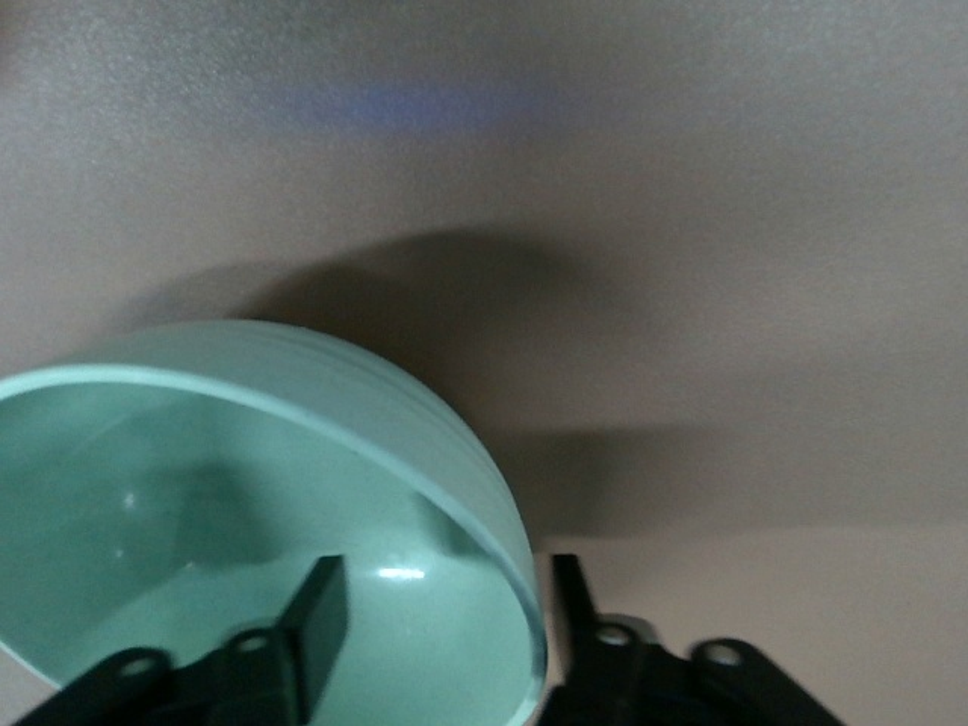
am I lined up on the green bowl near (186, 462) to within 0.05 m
No.
